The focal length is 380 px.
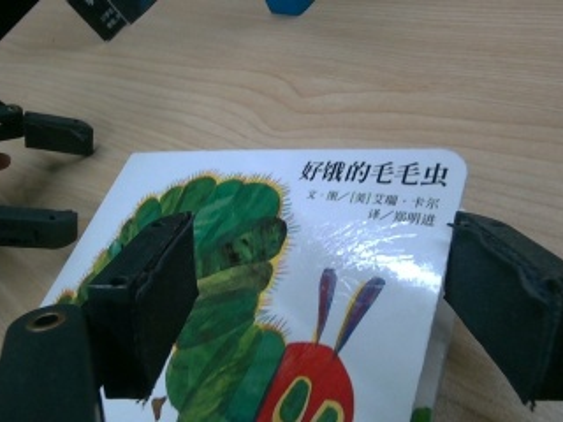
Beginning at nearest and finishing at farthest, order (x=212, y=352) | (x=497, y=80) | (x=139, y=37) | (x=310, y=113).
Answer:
(x=212, y=352)
(x=497, y=80)
(x=310, y=113)
(x=139, y=37)

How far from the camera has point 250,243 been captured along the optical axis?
16.8cm

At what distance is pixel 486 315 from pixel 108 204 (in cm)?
21.2

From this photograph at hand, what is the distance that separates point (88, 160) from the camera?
0.866ft

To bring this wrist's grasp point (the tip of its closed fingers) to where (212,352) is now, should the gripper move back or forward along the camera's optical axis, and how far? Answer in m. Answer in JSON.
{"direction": "forward", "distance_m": 0.030}

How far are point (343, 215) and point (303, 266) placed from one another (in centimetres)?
2.7

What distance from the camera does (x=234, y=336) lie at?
14.1 cm

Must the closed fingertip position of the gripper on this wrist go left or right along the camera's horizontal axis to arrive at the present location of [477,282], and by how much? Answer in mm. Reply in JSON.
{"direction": "right", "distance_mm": 32}

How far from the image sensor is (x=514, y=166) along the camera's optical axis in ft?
0.480

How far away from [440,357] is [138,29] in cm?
34.3

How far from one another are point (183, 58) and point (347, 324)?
9.23 inches

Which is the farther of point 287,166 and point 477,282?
point 287,166

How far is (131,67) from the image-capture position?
0.304 m

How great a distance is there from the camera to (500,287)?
7.4 centimetres

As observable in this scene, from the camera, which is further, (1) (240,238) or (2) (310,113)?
(2) (310,113)

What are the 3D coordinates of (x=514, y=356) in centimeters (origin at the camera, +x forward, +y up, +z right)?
(7.0, -2.7, 4.3)

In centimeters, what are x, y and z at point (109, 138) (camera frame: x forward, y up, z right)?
(26.7, 5.1, -11.9)

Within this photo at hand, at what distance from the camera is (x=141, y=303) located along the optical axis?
0.067 m

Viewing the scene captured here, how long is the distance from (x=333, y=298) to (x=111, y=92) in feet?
0.836

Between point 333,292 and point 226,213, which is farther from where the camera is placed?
point 226,213

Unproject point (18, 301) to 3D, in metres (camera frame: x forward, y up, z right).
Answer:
(0.227, -0.054, -0.155)

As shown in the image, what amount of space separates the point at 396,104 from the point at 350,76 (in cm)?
3.5

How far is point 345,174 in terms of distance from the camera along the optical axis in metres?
0.167

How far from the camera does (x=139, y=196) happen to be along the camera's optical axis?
22.0 cm

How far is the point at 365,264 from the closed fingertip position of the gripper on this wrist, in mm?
29

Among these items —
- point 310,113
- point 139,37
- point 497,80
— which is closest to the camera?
point 497,80

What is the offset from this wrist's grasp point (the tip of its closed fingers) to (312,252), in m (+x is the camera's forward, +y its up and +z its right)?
(0.037, -0.010, 0.001)
